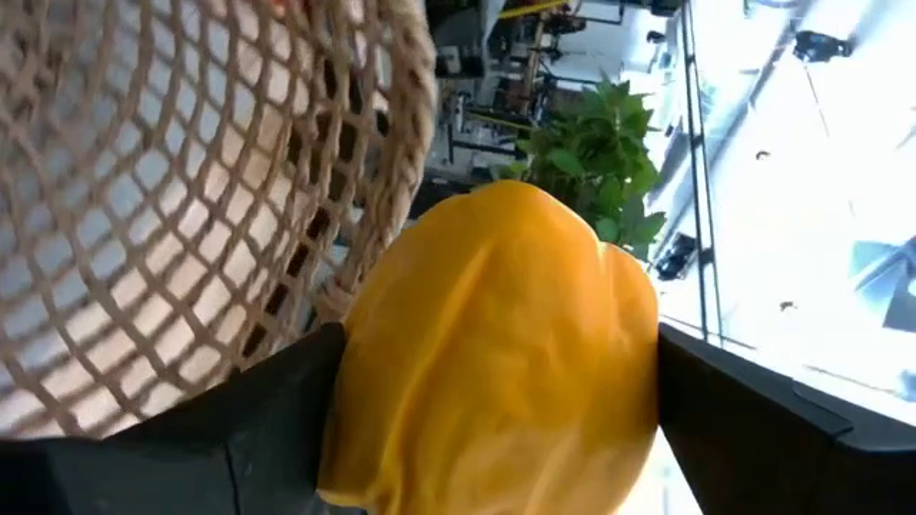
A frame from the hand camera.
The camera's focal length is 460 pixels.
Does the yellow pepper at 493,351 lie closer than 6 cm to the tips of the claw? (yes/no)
Yes.

